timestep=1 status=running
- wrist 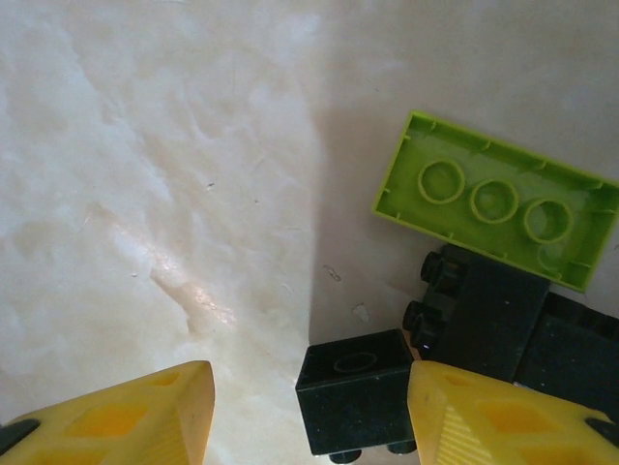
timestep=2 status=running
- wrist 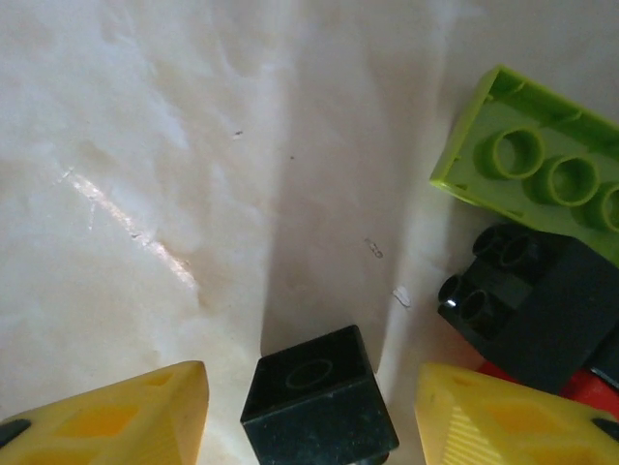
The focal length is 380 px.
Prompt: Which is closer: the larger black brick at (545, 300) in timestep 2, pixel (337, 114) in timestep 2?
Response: larger black brick at (545, 300) in timestep 2

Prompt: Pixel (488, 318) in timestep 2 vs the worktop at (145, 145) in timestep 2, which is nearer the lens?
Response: pixel (488, 318) in timestep 2

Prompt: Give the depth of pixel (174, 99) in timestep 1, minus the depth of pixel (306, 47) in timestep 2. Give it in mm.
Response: 25

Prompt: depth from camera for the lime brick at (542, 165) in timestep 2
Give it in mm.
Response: 98

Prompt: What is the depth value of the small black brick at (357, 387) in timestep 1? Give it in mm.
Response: 96

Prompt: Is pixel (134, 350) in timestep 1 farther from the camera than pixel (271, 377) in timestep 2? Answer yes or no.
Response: yes

